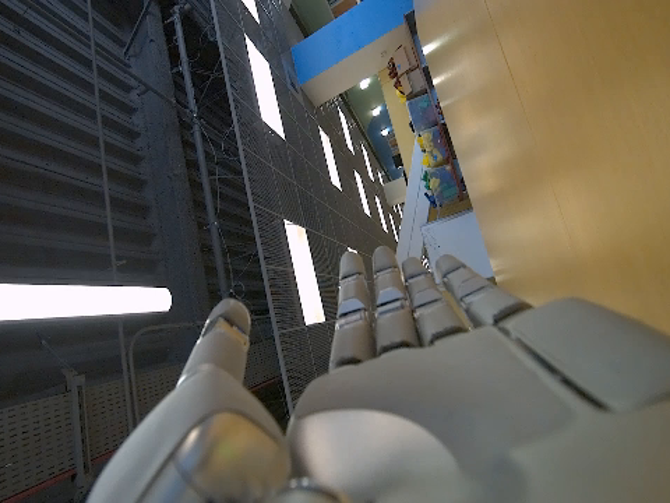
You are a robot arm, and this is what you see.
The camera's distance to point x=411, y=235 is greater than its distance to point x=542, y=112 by 4656 millimeters.
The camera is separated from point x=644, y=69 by 245 millimeters.
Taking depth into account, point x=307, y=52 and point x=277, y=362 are 5031 millimeters apart.
